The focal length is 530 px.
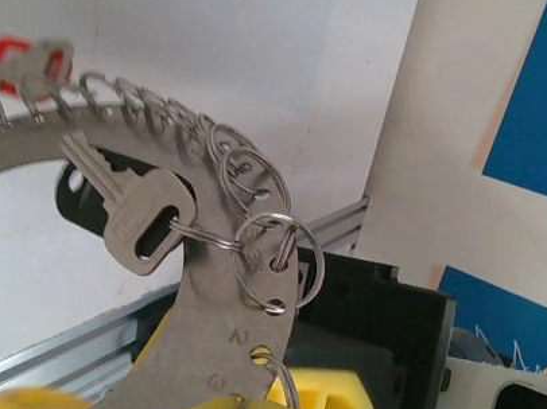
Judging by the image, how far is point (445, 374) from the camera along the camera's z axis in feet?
0.513

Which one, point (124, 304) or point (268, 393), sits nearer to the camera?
point (268, 393)

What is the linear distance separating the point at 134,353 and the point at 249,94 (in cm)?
22.5

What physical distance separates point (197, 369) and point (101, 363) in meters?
0.310

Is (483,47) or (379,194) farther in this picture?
(379,194)

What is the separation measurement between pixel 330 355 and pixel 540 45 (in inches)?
22.49

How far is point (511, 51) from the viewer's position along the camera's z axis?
60.4cm

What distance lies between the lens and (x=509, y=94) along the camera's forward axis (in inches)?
24.14

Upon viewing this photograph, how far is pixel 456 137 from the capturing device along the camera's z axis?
654 mm

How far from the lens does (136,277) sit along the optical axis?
1.268 ft

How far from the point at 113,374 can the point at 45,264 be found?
13.7 cm

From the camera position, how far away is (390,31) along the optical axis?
0.589m

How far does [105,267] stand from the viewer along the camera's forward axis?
35.5 centimetres

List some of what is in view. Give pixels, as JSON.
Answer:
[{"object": "keyring", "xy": [275, 307]}]

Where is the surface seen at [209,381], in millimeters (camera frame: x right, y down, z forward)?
(-14, 39, 113)

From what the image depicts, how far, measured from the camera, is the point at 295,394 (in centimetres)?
11.9

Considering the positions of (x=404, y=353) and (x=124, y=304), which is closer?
(x=404, y=353)

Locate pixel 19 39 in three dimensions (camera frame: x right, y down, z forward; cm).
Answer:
(-12.2, -8.0, 25.0)
